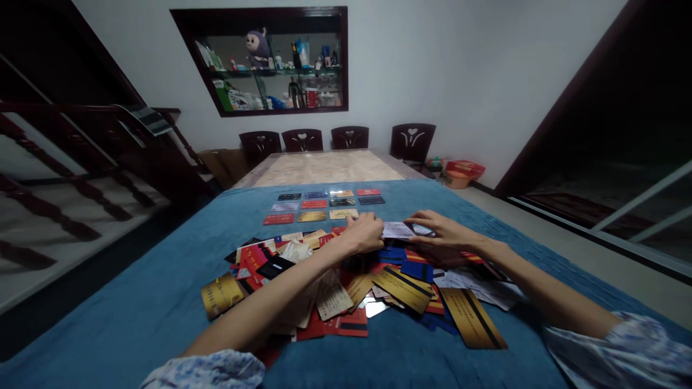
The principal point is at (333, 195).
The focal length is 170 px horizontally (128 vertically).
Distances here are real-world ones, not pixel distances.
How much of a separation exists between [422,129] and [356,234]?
1.919 m

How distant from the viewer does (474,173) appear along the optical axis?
2.024m

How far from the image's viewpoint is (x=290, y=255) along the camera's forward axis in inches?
14.53

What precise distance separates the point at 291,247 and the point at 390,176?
0.651m

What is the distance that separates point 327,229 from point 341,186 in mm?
325

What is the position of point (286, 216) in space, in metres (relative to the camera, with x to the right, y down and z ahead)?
(-0.147, 0.088, 0.529)

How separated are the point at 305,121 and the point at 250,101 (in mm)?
567

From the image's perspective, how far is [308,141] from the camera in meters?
1.820

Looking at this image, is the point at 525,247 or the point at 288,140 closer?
the point at 525,247

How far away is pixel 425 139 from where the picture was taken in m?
1.718

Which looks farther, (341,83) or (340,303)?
(341,83)

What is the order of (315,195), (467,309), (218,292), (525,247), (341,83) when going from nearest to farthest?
(467,309) < (218,292) < (525,247) < (315,195) < (341,83)

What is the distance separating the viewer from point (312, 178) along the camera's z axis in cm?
85.2

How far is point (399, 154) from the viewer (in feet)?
6.191

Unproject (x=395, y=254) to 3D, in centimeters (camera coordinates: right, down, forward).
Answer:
(12.9, 16.6, 35.5)

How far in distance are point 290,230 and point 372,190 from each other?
0.374 m

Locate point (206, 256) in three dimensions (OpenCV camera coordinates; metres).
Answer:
(-0.297, 0.191, 0.398)

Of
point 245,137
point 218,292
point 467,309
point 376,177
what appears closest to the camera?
point 467,309

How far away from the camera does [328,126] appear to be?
1.787 metres

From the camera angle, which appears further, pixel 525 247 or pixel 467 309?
pixel 525 247

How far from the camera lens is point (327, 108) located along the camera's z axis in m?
1.802

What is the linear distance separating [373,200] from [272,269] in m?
0.415

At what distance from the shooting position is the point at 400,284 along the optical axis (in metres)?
0.291
